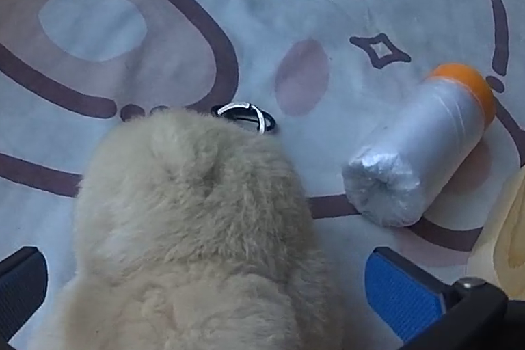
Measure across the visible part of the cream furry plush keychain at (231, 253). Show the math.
Actual size ≈ 8.4 cm
Opposite edges: (74, 253), (324, 254)
Size in the image = √((324 - 74)² + (254 - 253)²) = 250 px
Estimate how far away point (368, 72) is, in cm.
27.4
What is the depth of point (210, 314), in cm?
13.5
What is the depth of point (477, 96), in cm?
22.5
